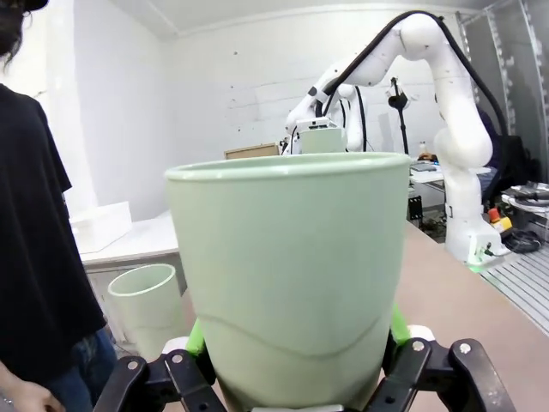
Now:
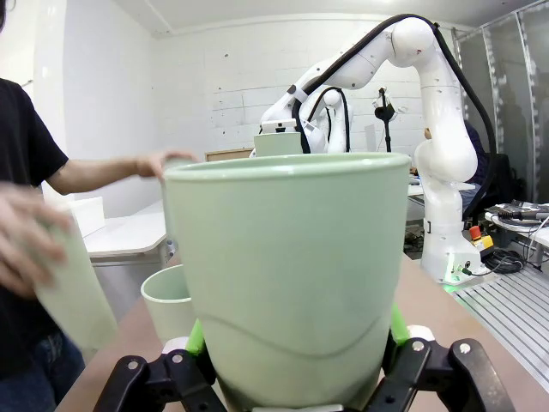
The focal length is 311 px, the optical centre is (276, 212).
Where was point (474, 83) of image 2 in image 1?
[482, 69]
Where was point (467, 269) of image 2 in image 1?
[488, 250]
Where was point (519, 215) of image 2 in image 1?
[534, 195]
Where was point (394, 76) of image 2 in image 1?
[405, 66]
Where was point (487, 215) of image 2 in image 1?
[504, 197]
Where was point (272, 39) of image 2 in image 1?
[279, 34]
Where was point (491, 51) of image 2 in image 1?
[497, 32]
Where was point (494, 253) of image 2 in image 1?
[513, 234]
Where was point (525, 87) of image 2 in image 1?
[533, 67]
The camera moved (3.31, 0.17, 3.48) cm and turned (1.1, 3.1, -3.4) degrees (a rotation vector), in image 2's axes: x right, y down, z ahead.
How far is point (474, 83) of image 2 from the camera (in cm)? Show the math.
Match in image 1: (482, 69)
Lens distortion: too large to triangulate
Depth ≈ 336.2 cm
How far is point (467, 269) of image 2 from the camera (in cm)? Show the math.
Match in image 1: (488, 250)
Lens distortion: too large to triangulate
Depth ≈ 77.2 cm
